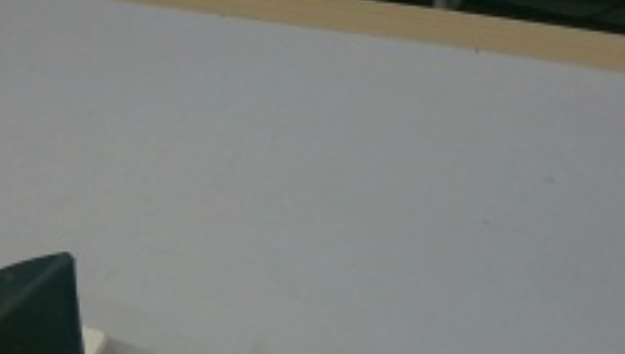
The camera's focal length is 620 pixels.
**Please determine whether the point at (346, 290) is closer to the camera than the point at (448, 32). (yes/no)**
Yes.

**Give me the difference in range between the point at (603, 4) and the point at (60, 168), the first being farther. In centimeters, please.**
139.2 centimetres.

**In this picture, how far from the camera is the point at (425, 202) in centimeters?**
33.3 centimetres.

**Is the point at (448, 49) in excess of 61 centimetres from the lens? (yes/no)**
No.

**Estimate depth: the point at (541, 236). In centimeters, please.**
31.1 centimetres.

